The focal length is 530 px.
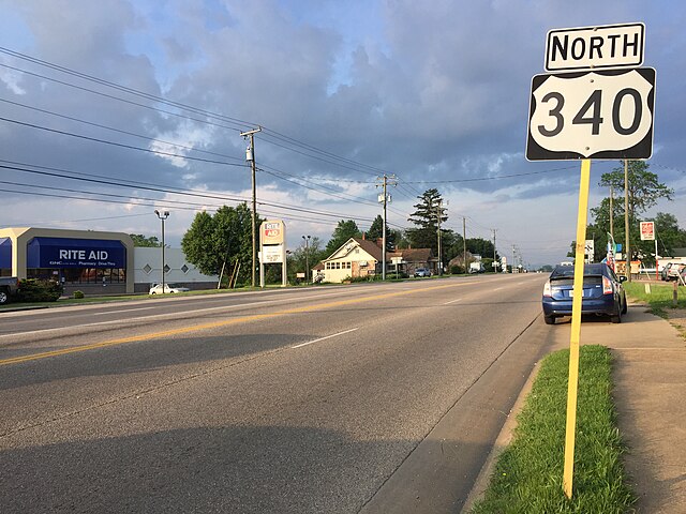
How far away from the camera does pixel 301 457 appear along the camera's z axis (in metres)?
4.75

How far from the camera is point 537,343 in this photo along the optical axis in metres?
11.1

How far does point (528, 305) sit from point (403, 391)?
46.3ft

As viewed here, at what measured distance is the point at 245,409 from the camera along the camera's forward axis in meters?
6.11

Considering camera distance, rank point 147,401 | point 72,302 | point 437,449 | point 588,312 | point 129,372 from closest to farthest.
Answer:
point 437,449, point 147,401, point 129,372, point 588,312, point 72,302

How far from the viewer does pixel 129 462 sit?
15.1ft

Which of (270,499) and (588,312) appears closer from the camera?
(270,499)

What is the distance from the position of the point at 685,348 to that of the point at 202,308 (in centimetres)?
1471

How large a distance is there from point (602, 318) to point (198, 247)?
53259 mm

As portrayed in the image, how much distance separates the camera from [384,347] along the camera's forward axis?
10.2m

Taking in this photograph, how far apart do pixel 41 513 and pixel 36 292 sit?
3070 cm

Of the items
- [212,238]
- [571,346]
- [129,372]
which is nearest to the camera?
[571,346]

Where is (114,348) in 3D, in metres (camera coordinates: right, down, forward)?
(-4.29, 1.72, 10.01)

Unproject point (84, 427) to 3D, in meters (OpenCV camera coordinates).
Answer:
(-2.66, 1.75, 5.48)

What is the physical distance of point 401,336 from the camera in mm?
11625

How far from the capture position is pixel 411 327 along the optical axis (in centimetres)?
1320

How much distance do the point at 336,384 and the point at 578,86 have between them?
194 inches

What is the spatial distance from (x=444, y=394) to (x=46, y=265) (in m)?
50.7

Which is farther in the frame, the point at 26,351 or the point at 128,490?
the point at 26,351

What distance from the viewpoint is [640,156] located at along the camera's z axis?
359 centimetres

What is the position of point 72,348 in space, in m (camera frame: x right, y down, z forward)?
(-5.10, 1.73, 10.06)

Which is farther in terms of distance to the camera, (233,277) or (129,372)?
(233,277)

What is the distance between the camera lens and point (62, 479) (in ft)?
14.0
